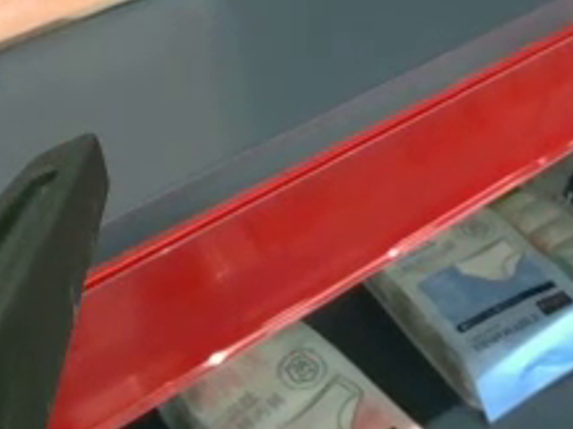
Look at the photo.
Along the viewing direction, how far away is the surface at (391, 346)? Answer in cm. No need to be exact.

69 cm

Please determine whether the surface at (493, 281) is closer to the camera than the surface at (155, 142). (Y/N)

N

camera to the surface at (262, 82) distance pls
Answer in cm. No need to be exact.

26 cm

